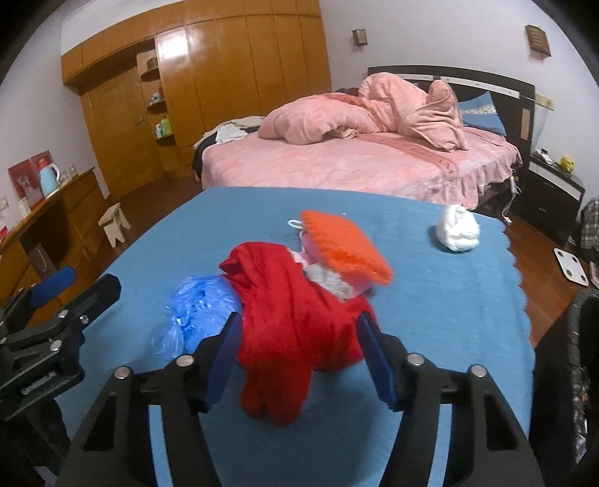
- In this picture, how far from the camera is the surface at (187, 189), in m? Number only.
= 2.17
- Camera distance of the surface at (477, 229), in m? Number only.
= 0.21
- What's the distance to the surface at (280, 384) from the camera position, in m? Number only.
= 0.13
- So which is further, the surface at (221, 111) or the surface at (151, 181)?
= surface at (151, 181)
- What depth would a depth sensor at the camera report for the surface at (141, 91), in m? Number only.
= 1.87
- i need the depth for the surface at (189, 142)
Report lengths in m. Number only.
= 2.40
